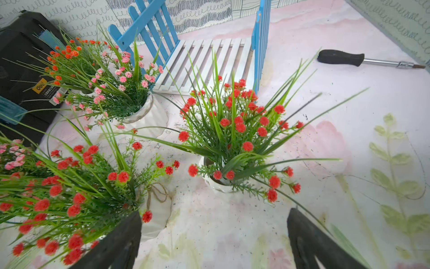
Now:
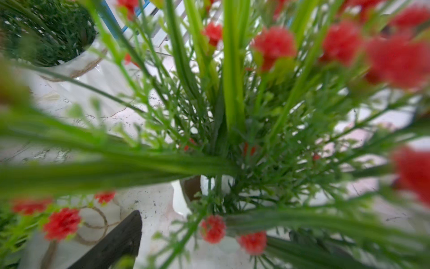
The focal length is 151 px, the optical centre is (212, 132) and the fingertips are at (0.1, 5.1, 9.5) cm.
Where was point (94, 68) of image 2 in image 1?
[148, 113]
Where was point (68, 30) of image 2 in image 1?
[138, 98]
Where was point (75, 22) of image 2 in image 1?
[142, 94]
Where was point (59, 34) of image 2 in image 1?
[135, 100]
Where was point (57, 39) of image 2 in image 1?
[134, 102]
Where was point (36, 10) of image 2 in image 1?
[128, 93]
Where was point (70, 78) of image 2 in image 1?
[136, 120]
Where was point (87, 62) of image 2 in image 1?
[145, 110]
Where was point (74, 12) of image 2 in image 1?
[142, 89]
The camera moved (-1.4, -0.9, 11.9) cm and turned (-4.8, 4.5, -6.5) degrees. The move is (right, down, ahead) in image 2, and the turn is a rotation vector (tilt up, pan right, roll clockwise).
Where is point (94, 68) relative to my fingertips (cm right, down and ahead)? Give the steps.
In image 1: (148, 113)
Lens distortion: small
With the camera's turn undone = (148, 113) rotated by (4.8, -4.5, 6.5) degrees = (136, 91)
Parallax in x = 136 - 94 = 42 px
Pixels from centre = 136 - 212 = -76 px
Depth = (focal length · move right - pixels from centre · move ahead) / parallax = (151 · (-1.4) - (-76) · 11.9) / 42 = (-211.4 - (-904.4)) / 42 = 693 / 42 = 16.5 cm
Right of the camera ≈ -13.0 cm
Down from the camera ≈ -6.5 cm
Offset = (right, down, depth) - fingertips = (-13.0, -6.5, 16.5) - (0.1, 5.1, 9.5) = (-13.1, -11.6, 7.0) cm
Would closing now pinch that exact spot? no
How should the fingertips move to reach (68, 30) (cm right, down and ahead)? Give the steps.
In image 1: (138, 98)
Lens distortion: small
With the camera's turn undone = (138, 98) rotated by (4.8, -4.5, 6.5) degrees = (126, 73)
Parallax in x = 126 - 68 = 58 px
Pixels from centre = 126 - 212 = -86 px
Depth = (focal length · move right - pixels from centre · move ahead) / parallax = (151 · (-1.4) - (-86) · 11.9) / 58 = (-211.4 - (-1023.4)) / 58 = 812 / 58 = 14.0 cm
Right of the camera ≈ -13.5 cm
Down from the camera ≈ -8.8 cm
Offset = (right, down, depth) - fingertips = (-13.5, -8.8, 14.0) - (0.1, 5.1, 9.5) = (-13.6, -13.9, 4.5) cm
Would closing now pinch that exact spot? no
